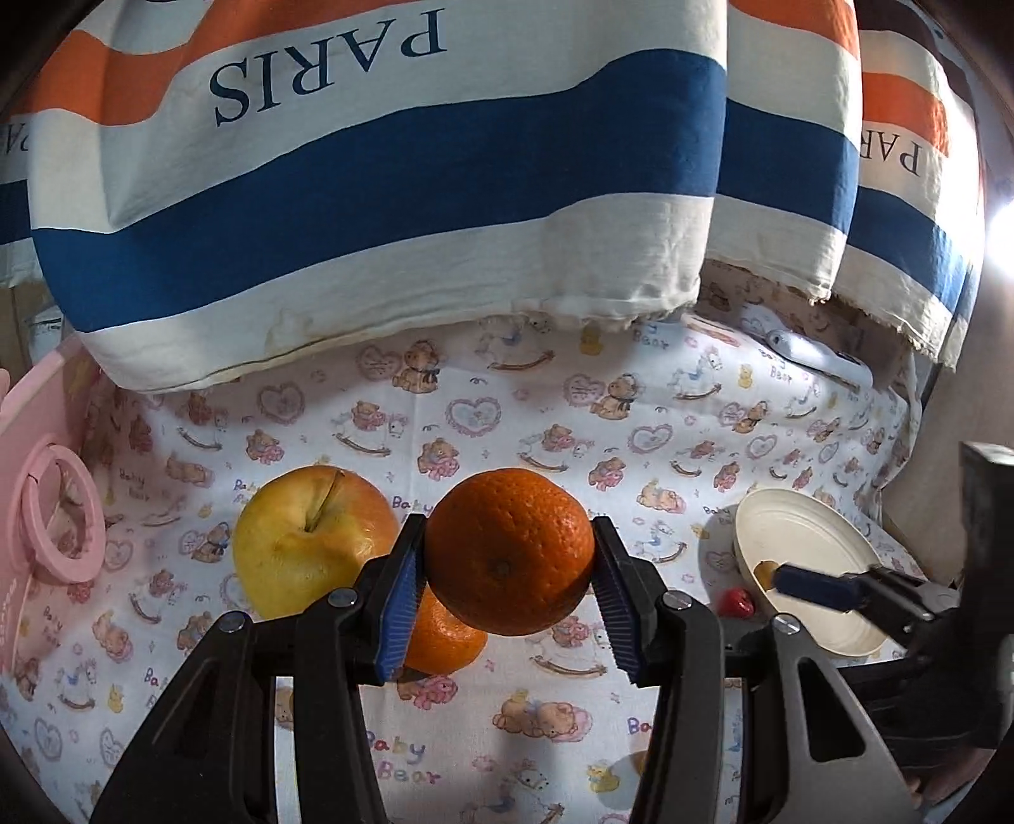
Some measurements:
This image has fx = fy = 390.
Query: If you're looking at the apple at pixel (304, 536) in the image and want to look at the orange at pixel (508, 542) next, which way do you shift your gaze, left or right?
Result: right
Query: Tapping the apple at pixel (304, 536) on its left side as the camera sees it: will that move the apple at pixel (304, 536) away from the orange at pixel (508, 542)?
Result: no
Query: If you ran a tape measure from the lens to each object, which of the orange at pixel (508, 542) or the apple at pixel (304, 536) would give the smaller reading?
Result: the orange
